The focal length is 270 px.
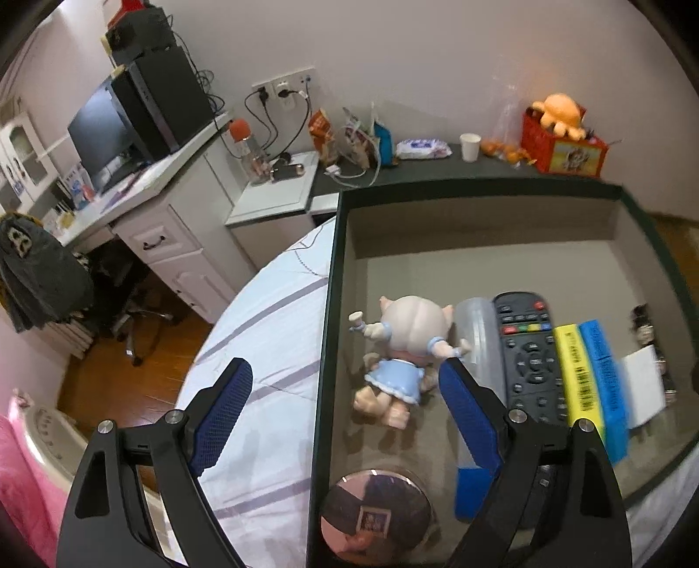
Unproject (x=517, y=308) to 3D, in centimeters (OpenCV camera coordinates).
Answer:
(11.5, 1.4, 15.0)

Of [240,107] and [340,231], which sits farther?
[240,107]

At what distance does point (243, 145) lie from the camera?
31.56 inches

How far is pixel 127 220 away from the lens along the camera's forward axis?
60.6 centimetres

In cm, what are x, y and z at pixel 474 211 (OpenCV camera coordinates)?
(10.4, -6.0, 19.0)

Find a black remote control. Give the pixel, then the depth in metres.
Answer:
[528, 350], 0.131 metres

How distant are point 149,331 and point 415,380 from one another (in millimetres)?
1629

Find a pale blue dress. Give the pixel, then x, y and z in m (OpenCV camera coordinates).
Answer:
[397, 377], at (0.028, 0.047, 0.133)

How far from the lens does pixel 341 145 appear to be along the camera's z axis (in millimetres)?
912

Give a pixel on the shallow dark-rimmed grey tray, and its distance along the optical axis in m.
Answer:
[327, 350], 0.123 m

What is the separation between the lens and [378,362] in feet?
0.516

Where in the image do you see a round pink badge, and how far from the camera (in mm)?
[376,515], 76 mm

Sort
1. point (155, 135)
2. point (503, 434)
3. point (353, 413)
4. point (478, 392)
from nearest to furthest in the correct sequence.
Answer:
point (503, 434) → point (478, 392) → point (353, 413) → point (155, 135)

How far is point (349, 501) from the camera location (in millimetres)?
82

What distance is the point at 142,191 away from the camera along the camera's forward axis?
53.1cm

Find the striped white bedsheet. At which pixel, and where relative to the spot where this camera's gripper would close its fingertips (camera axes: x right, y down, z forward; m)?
(267,341), offset (-0.058, 0.007, 0.067)

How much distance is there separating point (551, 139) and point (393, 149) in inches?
22.69

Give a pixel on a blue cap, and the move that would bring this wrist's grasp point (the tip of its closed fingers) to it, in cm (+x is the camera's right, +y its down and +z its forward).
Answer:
[472, 495], offset (6.4, 6.8, -3.9)

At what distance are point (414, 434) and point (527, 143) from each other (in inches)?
43.84

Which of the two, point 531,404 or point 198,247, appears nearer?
point 531,404

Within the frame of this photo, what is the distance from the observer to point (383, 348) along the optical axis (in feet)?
0.480

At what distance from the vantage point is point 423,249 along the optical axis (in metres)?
0.211

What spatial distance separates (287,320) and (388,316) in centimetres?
9.0
